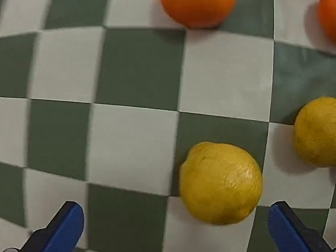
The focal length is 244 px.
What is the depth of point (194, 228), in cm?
19.7
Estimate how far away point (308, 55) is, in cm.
18.3
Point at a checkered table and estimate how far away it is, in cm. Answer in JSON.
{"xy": [61, 71], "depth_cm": 20.6}
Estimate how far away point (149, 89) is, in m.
0.198
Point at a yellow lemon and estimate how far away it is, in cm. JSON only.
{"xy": [221, 182], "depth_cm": 14.7}
